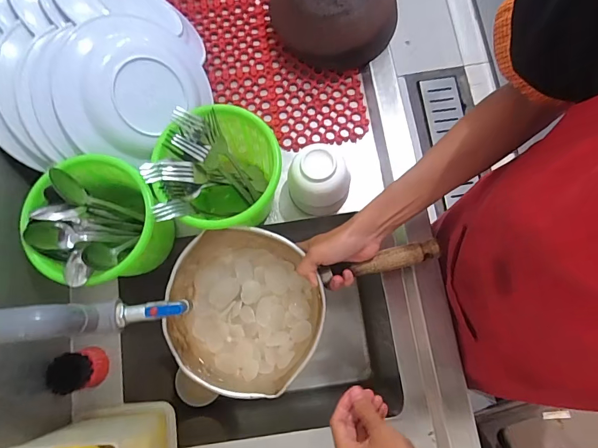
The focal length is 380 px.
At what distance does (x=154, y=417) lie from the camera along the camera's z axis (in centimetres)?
52.2

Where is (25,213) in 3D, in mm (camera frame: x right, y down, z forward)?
(-323, -12, 452)

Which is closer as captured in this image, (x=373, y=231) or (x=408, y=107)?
(x=373, y=231)

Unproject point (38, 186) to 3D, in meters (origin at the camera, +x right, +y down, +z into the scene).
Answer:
(-0.316, -0.045, 0.463)

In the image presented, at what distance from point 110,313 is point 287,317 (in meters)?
0.22

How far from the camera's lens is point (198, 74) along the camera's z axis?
59.2 cm

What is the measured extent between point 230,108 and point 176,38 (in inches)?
7.06

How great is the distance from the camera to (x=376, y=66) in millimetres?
638

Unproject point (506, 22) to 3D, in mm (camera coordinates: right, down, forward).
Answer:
(200, -194, 368)

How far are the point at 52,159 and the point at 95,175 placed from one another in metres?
0.05

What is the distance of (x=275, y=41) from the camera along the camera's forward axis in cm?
65.8

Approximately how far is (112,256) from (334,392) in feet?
1.71

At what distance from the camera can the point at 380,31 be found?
1.940ft

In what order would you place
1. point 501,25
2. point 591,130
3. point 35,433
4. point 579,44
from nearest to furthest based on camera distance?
point 591,130 → point 579,44 → point 501,25 → point 35,433

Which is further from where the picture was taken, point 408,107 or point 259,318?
point 408,107

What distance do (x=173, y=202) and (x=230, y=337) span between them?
20.1 centimetres

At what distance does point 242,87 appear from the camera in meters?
0.64

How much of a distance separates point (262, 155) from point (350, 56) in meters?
0.21

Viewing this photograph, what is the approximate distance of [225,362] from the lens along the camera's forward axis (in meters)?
0.51

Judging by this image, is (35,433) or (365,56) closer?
(35,433)

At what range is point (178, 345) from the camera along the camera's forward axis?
1.559ft

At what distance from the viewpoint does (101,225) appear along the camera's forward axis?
1.722ft

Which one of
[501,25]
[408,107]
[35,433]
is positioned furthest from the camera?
[408,107]
